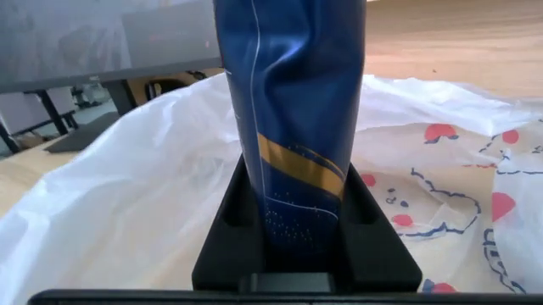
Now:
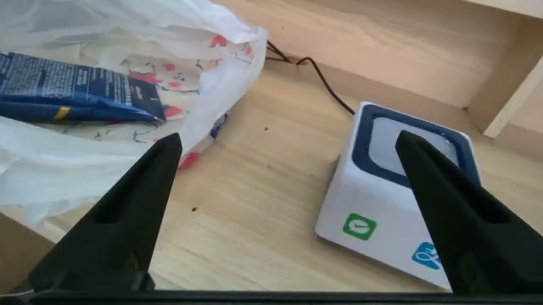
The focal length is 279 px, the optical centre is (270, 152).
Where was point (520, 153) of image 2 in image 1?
out of view
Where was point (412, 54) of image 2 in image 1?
out of view
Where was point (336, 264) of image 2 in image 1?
out of view
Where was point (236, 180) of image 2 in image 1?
out of view
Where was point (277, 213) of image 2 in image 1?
out of view
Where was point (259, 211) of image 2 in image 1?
out of view
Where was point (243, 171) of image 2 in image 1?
out of view
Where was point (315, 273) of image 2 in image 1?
out of view
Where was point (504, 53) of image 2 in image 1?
out of view
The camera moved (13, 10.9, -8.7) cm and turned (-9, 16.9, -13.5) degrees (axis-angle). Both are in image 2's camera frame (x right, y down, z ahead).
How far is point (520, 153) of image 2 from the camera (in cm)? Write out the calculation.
In image 1: out of view, so can't triangulate
Estimated depth ≈ 39.9 cm
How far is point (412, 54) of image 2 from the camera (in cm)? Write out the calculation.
In image 1: out of view, so can't triangulate
Estimated depth ≈ 50.0 cm
